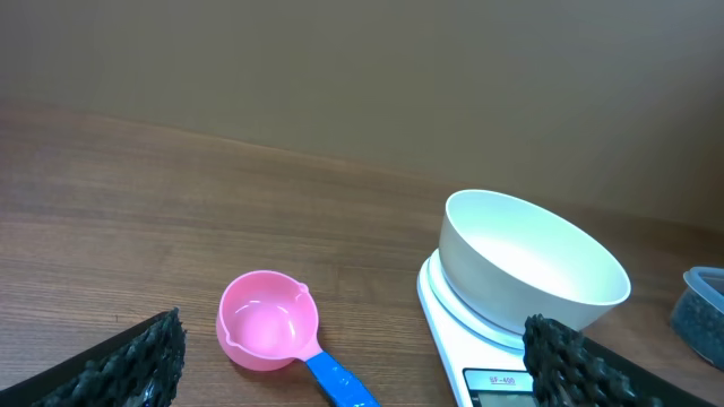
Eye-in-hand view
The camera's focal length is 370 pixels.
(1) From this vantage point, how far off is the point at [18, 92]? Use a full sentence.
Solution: From the lens, the point at [18, 92] is about 51.4 cm away.
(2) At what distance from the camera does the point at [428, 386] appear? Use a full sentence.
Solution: Relative to the camera, the point at [428, 386] sits at a depth of 29.1 cm.
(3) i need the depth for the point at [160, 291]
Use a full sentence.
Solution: The estimated depth of the point at [160, 291] from the camera is 30.0 cm.
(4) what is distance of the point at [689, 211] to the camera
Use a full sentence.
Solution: In camera coordinates, the point at [689, 211] has a depth of 79.8 cm.
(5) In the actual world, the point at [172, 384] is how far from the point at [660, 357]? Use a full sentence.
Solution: The Euclidean distance from the point at [172, 384] to the point at [660, 357] measures 50.0 cm.
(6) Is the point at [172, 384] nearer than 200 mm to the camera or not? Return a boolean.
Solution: true
